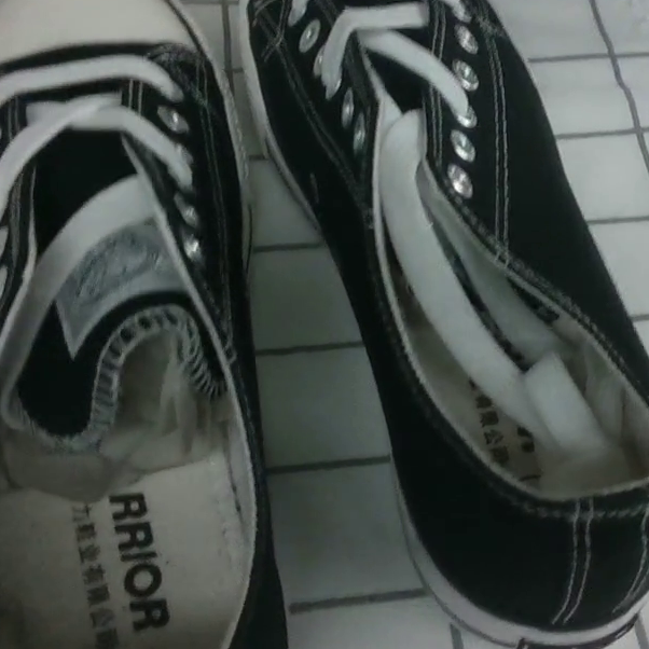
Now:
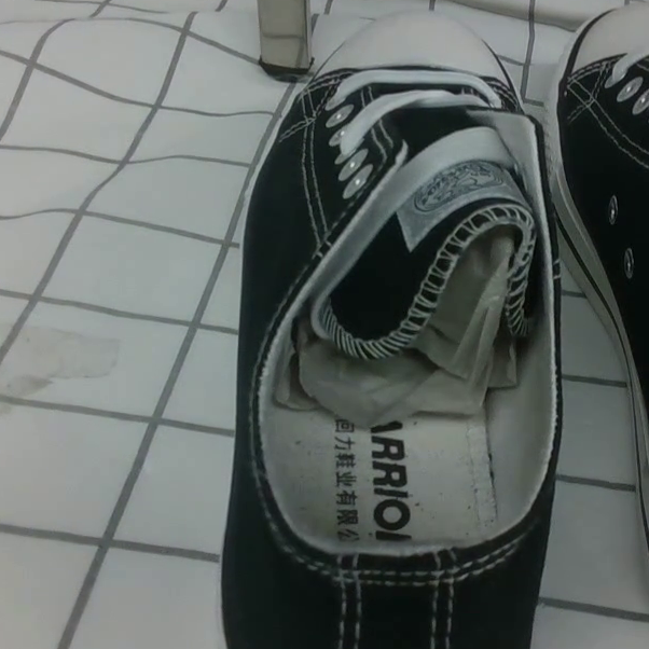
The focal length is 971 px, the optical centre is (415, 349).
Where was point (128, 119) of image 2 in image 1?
out of view
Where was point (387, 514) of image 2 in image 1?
[138, 581]
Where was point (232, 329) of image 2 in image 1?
out of view
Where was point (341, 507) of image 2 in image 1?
[89, 586]
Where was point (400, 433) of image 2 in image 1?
[139, 486]
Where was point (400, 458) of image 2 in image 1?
[142, 514]
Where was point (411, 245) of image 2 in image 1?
[72, 351]
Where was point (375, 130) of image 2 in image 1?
[17, 192]
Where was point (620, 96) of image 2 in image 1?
[302, 44]
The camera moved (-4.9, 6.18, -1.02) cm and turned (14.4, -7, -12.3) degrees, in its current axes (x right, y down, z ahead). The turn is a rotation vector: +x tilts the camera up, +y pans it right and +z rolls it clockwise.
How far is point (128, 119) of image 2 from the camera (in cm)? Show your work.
In image 1: out of view, so can't triangulate
Depth by eye ≈ 37.4 cm
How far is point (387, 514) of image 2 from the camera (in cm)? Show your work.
In image 1: (138, 581)
Lens distortion: small
With the camera's turn undone = (138, 581) rotated by (-14.4, 7, 12.3) degrees = (172, 789)
Shift in y = 789 - 514 = 275 px
Pixels from centre = 789 - 349 = 440 px
Depth = (focal length · move down - pixels from centre · move ahead) / shift = (971 · 6.18 - 440 · (-1.02)) / 275 = (6000.78 - (-448.8)) / 275 = 6449.58 / 275 = 23.5 cm
